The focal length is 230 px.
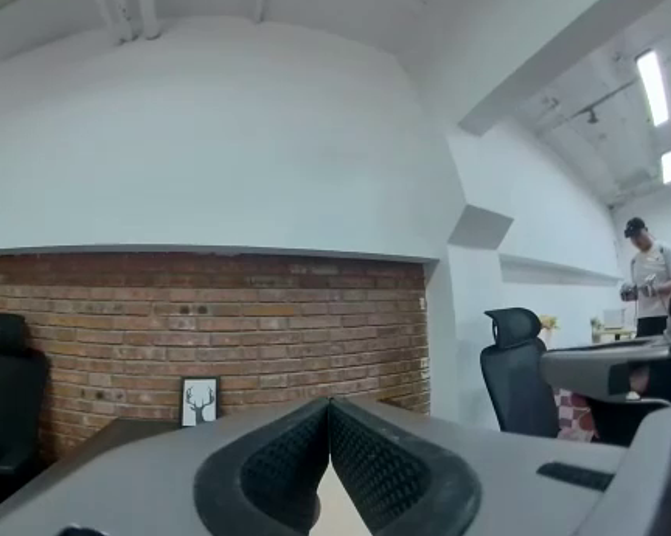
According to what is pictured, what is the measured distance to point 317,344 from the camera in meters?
0.95

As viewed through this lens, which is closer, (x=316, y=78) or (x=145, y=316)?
(x=145, y=316)

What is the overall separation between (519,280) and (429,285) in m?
0.93

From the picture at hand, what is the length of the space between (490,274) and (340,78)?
4.483ft

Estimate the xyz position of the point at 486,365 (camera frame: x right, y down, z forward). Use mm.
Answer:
(552, 344, 725)

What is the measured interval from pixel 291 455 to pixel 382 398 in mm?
1085

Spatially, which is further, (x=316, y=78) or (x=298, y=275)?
(x=316, y=78)

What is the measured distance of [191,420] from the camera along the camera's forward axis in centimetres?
65.2

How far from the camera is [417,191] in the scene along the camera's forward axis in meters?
1.13

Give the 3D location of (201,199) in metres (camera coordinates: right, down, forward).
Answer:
(-0.495, -0.262, 0.782)

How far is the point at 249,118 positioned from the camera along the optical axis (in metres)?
0.92

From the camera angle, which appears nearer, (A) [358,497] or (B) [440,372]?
(A) [358,497]

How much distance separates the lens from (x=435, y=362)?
1.06 meters

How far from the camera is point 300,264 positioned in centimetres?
100.2

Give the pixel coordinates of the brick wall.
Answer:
(132, 327)

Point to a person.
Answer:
(645, 272)

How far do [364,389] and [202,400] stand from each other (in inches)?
26.63

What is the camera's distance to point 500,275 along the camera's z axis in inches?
44.56

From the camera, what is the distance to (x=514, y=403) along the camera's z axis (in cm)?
67.6
